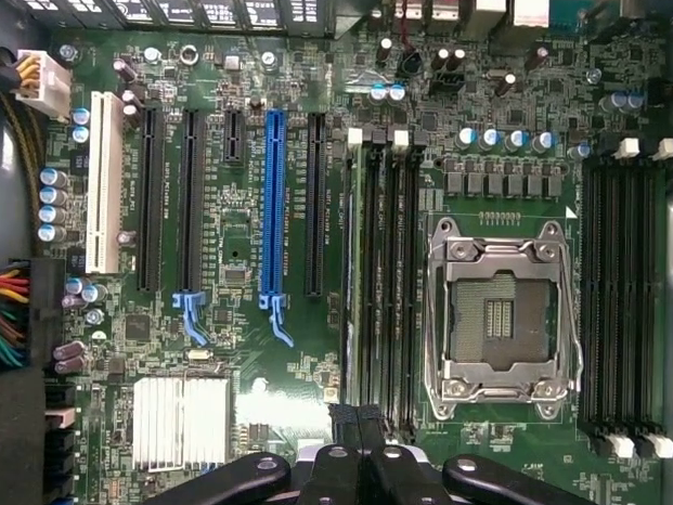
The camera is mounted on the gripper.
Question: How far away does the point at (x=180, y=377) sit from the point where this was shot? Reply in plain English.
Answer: Close to 21.5 cm.

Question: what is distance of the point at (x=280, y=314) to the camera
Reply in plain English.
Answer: That's 20.6 cm.

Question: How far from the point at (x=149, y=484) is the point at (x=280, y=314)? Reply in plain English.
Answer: About 11.2 cm.

